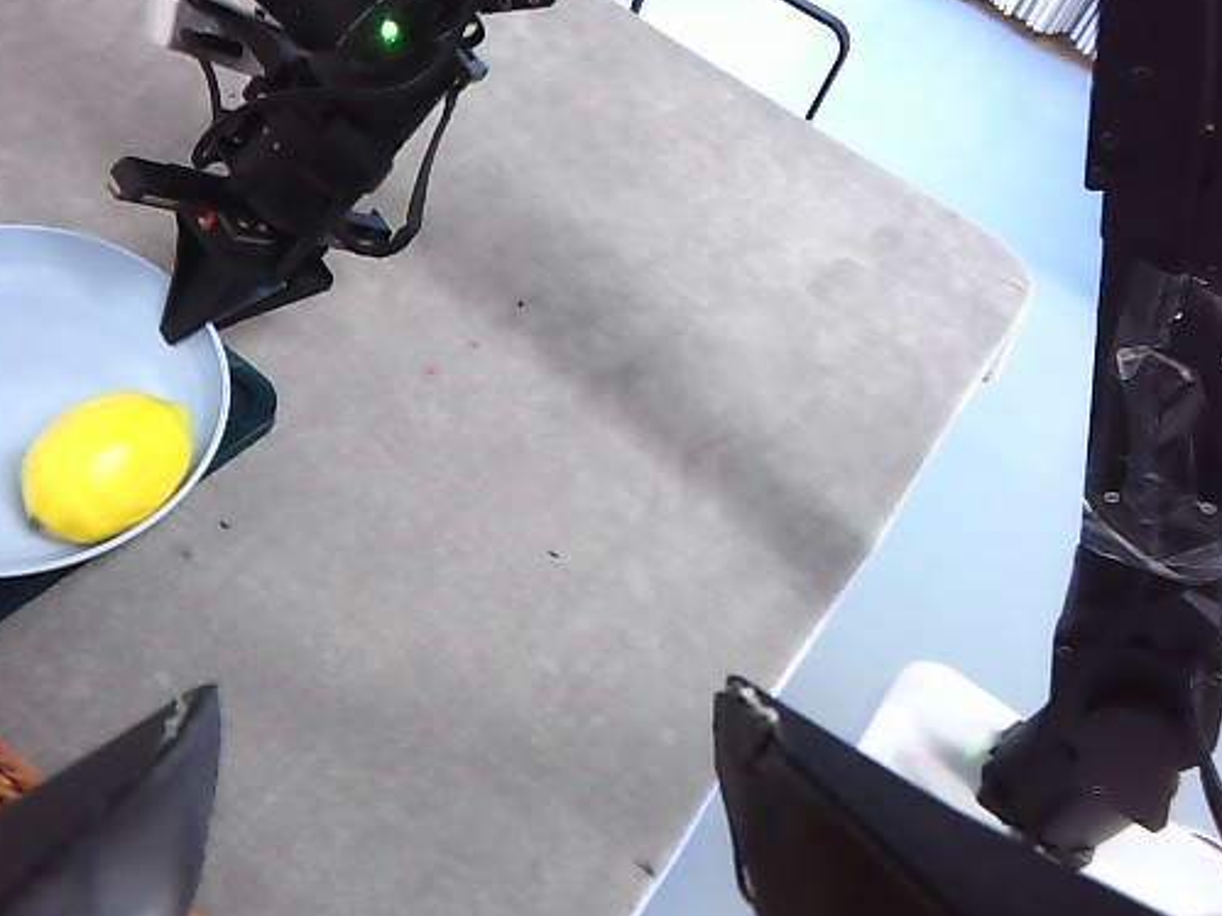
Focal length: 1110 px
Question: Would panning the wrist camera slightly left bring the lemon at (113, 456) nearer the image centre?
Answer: yes

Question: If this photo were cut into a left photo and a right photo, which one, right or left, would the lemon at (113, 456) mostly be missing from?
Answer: right

